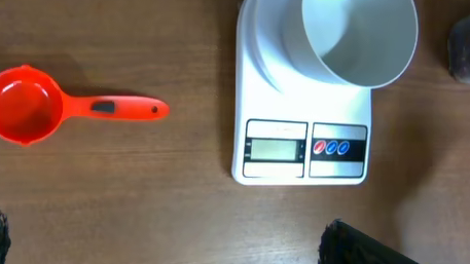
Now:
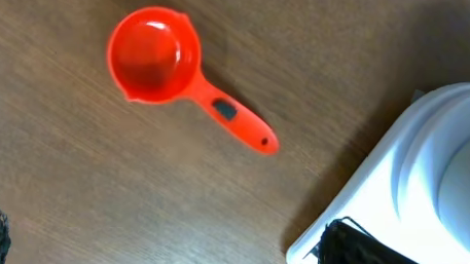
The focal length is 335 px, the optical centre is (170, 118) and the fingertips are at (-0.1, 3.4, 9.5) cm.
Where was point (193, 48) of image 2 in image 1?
[48, 82]
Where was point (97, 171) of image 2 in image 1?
[47, 211]
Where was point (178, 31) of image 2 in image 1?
[30, 78]
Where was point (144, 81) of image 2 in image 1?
[34, 126]
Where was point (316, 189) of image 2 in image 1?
[219, 116]
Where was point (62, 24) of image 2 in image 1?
out of view
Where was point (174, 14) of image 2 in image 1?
[17, 70]
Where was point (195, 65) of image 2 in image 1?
[59, 91]
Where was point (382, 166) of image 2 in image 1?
[245, 67]
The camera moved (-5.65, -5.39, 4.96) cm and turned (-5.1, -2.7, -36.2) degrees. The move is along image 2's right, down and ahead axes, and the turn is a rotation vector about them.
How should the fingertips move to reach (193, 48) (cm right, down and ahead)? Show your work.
Match in image 1: (48, 82)
Lens distortion: small
With the camera's turn undone = (48, 82) rotated by (5.1, 2.7, 36.2) degrees = (116, -7)
Shift in x = 116 - 193 = -77 px
Pixels from centre = 116 - 170 = -54 px
Depth = (focal length * move right - pixels from centre * move ahead) / shift = (335 * (-5.65) - (-54) * 4.96) / (-77) = (-1892.75 - (-267.84)) / (-77) = -1624.91 / (-77) = 21.1 cm
Right of the camera = (x - centre x) * depth / focal length = (193 - 170) * 21.1 / 335 = 1.4 cm
Down from the camera = (y - centre y) * depth / focal length = (48 - 118) * 21.1 / 335 = -4.4 cm
From the fingertips = (right, down, depth) - fingertips = (1.4, -4.4, 21.1) - (-0.1, 3.4, 9.5) = (1.5, -7.8, 11.6) cm
Between the fingers? no
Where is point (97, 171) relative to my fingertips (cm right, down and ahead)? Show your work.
Match in image 1: (47, 211)
Lens distortion: small
With the camera's turn undone = (47, 211) rotated by (5.1, 2.7, 36.2) degrees = (44, 98)
Shift in y = 98 - 171 = -73 px
Pixels from centre = 98 - 118 = -20 px
Depth = (focal length * move down - pixels from centre * move ahead) / shift = (335 * (-5.39) - (-20) * 4.96) / (-73) = (-1805.65 - (-99.2)) / (-73) = -1706.45 / (-73) = 23.4 cm
Right of the camera = (x - centre x) * depth / focal length = (97 - 170) * 23.4 / 335 = -5.1 cm
Down from the camera = (y - centre y) * depth / focal length = (171 - 118) * 23.4 / 335 = 3.7 cm
From the fingertips = (right, down, depth) - fingertips = (-5.1, 3.7, 23.4) - (-0.1, 3.4, 9.5) = (-5.0, 0.3, 13.9) cm
Between the fingers? no
